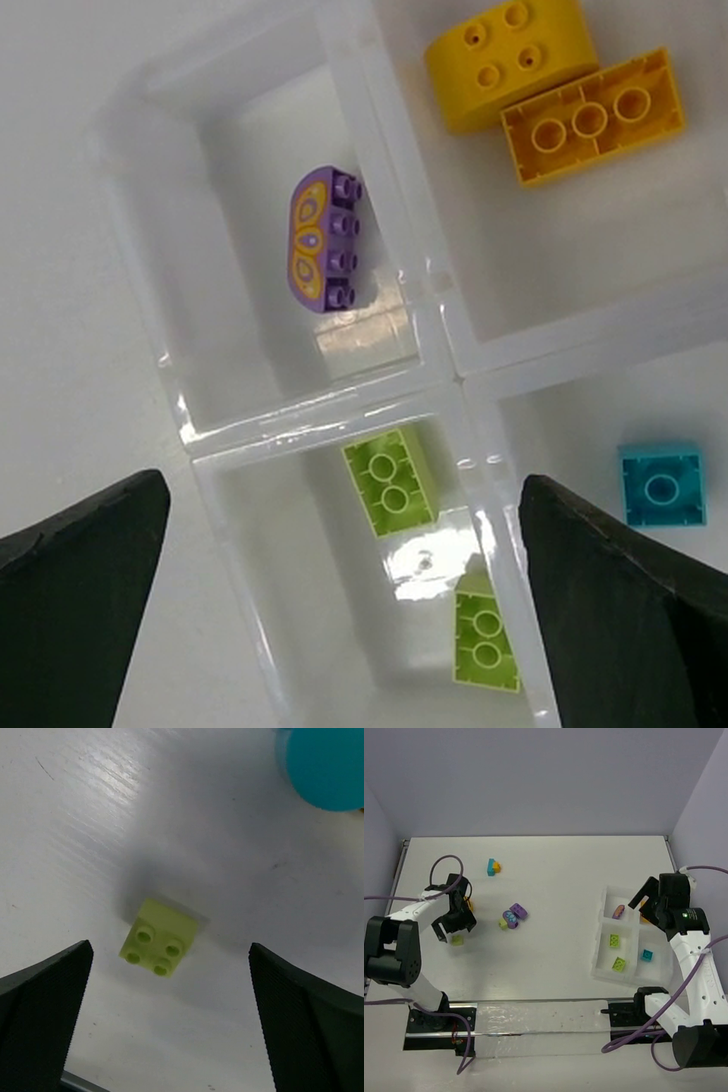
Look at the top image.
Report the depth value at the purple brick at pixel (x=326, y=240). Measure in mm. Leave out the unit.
293
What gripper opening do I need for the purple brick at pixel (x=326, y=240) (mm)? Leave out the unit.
31
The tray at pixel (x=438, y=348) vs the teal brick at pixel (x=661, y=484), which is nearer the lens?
tray
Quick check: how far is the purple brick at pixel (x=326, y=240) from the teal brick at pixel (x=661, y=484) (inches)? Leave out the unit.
6.9
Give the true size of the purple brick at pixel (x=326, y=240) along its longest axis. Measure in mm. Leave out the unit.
61
